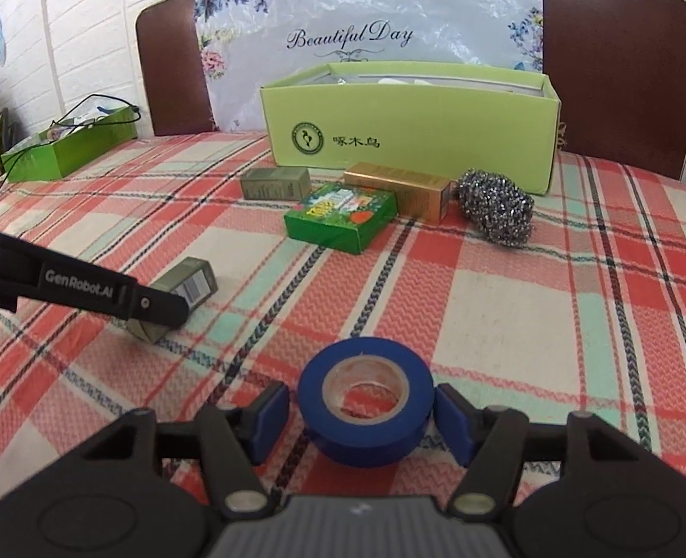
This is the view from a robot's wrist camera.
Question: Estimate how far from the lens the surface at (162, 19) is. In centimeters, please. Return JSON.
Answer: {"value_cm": 49.8}

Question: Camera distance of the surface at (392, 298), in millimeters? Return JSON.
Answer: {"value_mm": 224}

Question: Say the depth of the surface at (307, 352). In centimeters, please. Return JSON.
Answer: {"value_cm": 19.8}

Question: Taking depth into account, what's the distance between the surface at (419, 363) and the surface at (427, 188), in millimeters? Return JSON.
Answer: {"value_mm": 165}

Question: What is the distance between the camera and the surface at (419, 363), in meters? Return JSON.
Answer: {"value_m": 0.144}

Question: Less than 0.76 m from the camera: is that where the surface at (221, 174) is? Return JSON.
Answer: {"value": true}

